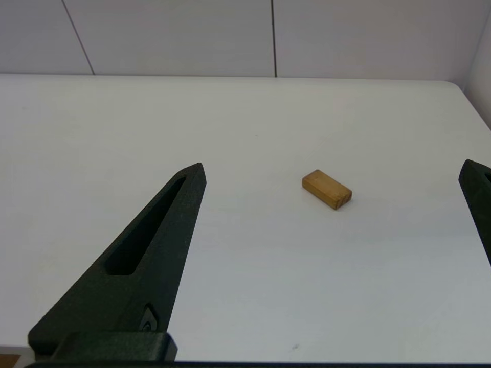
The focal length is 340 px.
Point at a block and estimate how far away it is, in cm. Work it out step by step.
Location: (321, 185)
Endpoints: (306, 175), (346, 202)
Size in pixels = sqrt((346 - 306)**2 + (202 - 175)**2) = 48 px
Actual size ~ 6.0 cm
Distance = focal length * actual size / size in pixels = 340 * 6.0 / 48 = 42.5 cm
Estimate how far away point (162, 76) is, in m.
0.67
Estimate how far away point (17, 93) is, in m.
0.62
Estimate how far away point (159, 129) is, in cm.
52.7
